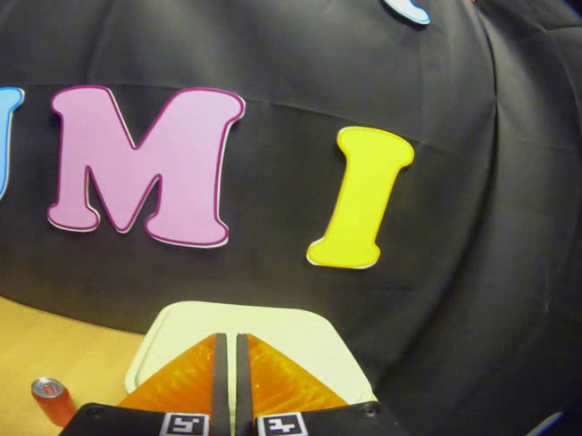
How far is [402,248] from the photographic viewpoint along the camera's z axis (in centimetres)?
57.9

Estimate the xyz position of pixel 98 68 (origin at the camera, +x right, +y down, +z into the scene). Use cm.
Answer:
(-31.4, -30.1, 34.2)

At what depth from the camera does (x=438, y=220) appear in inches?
22.73

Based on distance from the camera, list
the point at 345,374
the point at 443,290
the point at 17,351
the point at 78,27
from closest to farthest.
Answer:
the point at 345,374
the point at 78,27
the point at 17,351
the point at 443,290

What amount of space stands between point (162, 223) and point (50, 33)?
0.507m

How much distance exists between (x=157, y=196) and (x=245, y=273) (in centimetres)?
23.1

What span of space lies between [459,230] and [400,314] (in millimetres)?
267

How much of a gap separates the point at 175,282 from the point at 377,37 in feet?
2.263

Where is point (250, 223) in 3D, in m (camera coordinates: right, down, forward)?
(-0.071, 0.011, 0.496)

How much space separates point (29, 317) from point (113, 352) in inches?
11.52

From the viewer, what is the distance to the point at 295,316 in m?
0.340

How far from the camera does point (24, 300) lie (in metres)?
0.482

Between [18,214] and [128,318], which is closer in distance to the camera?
[18,214]

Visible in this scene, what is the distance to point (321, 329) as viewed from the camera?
31.7 centimetres

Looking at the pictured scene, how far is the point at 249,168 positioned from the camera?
18.24 inches

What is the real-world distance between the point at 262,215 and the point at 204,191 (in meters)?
0.111

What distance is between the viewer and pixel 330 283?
0.574 meters

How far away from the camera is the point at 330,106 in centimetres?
46.1

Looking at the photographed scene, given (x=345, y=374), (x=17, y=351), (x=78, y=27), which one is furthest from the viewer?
(x=17, y=351)

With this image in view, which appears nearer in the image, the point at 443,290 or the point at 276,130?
the point at 276,130

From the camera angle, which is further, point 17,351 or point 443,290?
point 443,290

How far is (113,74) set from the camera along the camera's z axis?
0.354 metres

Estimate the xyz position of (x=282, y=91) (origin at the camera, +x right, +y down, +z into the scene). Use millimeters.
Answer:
(-5, -241, 437)
